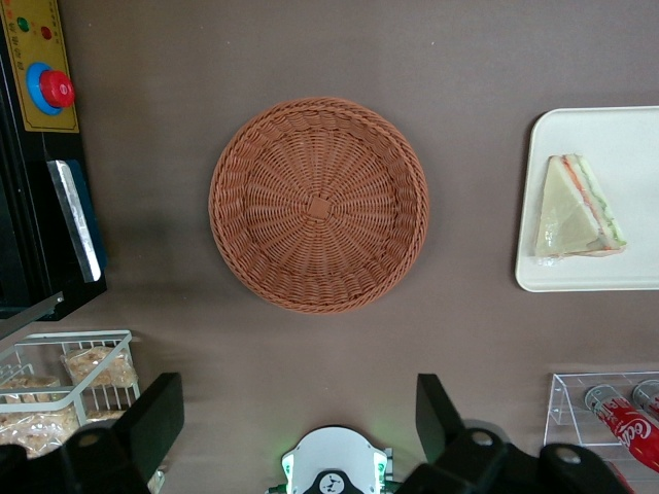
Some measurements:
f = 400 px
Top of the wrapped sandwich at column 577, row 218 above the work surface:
0.107 metres.
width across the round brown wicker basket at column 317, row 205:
0.290 metres.
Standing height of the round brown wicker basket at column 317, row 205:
0.060 metres.
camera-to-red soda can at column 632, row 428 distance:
0.574 metres.
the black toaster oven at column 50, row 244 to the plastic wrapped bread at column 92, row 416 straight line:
0.340 metres.
